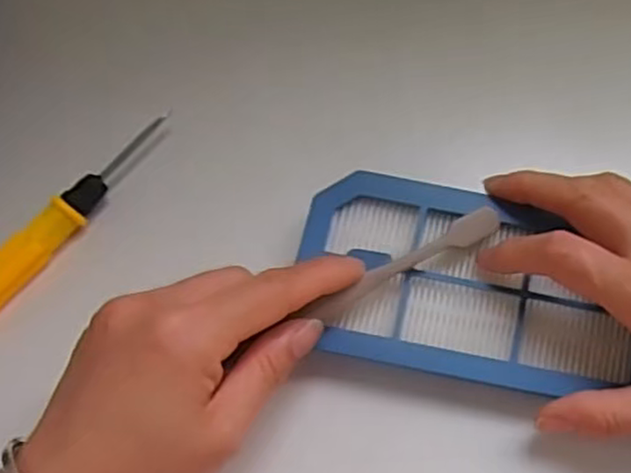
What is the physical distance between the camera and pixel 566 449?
0.283 m

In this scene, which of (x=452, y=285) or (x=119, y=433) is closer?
(x=119, y=433)

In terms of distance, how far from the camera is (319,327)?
29.3 cm

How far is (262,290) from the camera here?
0.891ft

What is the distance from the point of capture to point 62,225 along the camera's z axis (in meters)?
0.354

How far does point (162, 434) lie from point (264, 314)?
2.22 inches

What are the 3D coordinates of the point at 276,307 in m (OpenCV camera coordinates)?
(-0.014, 0.028, 0.272)

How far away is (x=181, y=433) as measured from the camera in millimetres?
250

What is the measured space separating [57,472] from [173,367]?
51 mm

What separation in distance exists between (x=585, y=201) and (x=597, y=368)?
0.239ft

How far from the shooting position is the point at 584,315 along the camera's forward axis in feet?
0.958

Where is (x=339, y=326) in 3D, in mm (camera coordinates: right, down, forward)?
(11, 39, 300)

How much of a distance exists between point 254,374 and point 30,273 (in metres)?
0.138

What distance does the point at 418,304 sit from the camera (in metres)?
0.307

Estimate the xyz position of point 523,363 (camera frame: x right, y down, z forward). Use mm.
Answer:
(91, 56, 289)

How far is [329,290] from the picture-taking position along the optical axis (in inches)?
11.30

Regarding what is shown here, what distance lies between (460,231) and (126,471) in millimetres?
166

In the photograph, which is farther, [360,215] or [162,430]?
[360,215]

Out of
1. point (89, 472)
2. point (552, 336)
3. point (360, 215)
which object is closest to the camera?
point (89, 472)

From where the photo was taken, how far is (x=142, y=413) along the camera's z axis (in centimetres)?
24.4

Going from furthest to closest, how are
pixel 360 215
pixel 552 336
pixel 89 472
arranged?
pixel 360 215 > pixel 552 336 > pixel 89 472

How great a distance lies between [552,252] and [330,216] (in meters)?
0.108

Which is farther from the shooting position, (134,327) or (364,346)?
(364,346)
